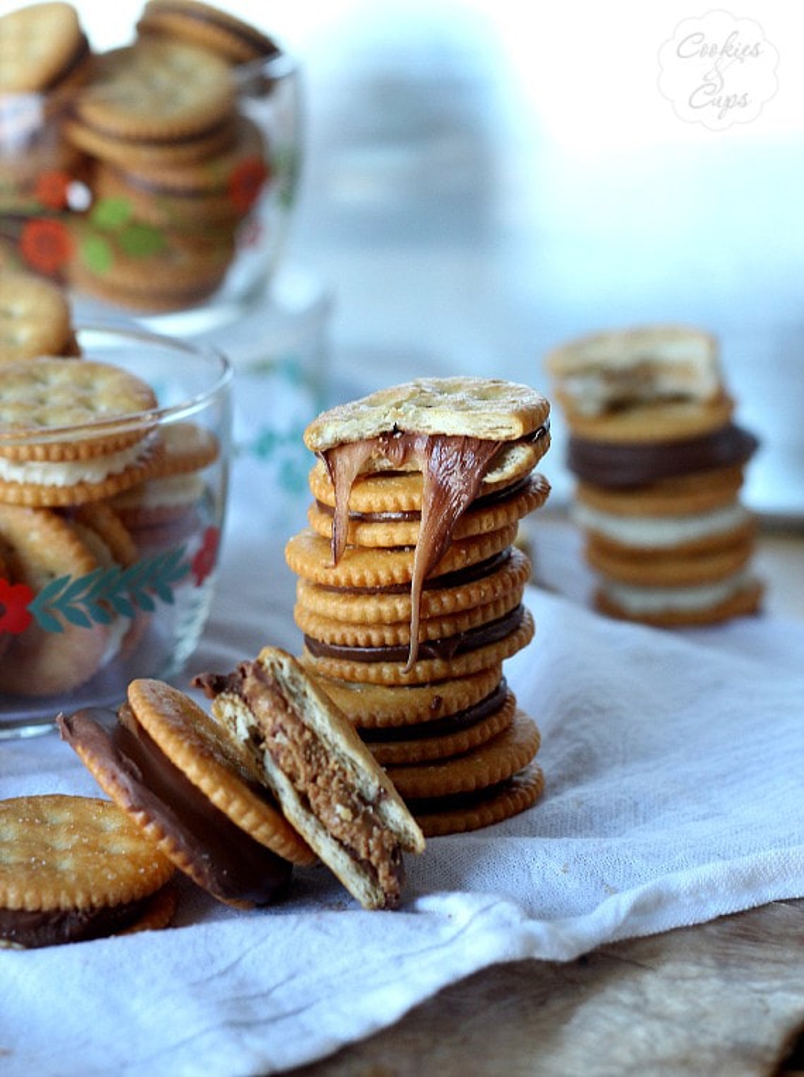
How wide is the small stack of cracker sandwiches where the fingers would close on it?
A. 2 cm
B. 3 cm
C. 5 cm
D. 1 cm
C.
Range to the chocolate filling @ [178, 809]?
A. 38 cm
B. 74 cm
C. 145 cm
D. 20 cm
A.
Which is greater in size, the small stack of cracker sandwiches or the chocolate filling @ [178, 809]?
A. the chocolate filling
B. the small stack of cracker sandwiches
B.
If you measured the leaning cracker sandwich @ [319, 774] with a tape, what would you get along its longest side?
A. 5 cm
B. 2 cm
A.
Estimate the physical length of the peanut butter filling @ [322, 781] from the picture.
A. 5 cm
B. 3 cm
A.
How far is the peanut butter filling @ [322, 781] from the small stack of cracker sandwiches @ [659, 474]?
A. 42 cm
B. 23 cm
B.
